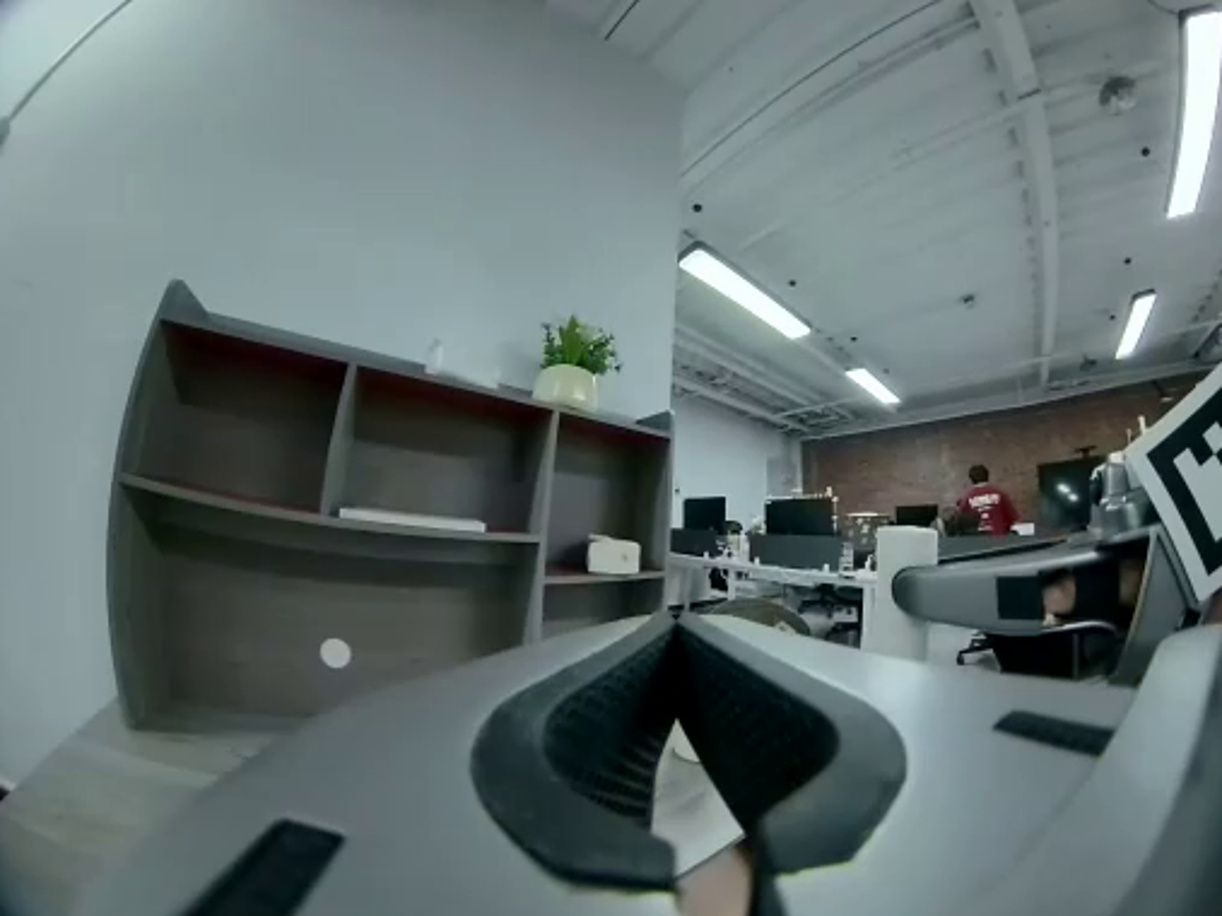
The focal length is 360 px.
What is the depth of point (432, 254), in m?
0.568
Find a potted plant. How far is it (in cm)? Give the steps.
Pixel: (577, 350)
Edges: (570, 404), (586, 326)
Apparent span = √((586 - 570)² + (404 - 326)²) = 80 px
True span ≈ 13.8 cm
Depth = focal length · true span / apparent span = 360 · 13.8 / 80 = 62.1 cm
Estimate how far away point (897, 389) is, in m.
4.036
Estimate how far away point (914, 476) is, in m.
4.098
